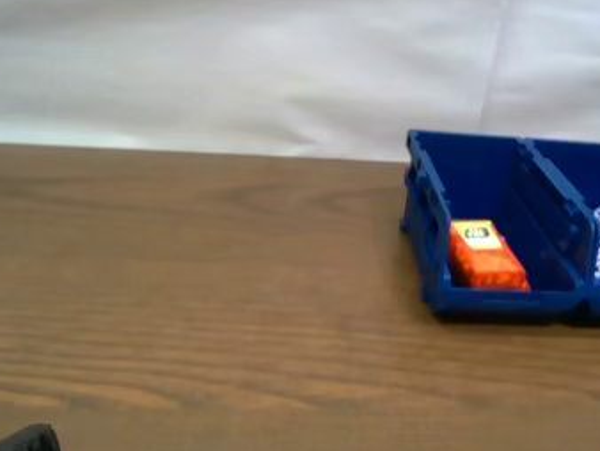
Q1. Is the orange box located at (489, 269) too wide to grasp if the fingers open to 30 millimetres? (yes/no)
A1. yes

Q2. Horizontal centring check: should the orange box located at (489, 269) move left or right, with the camera held still?
A2. left

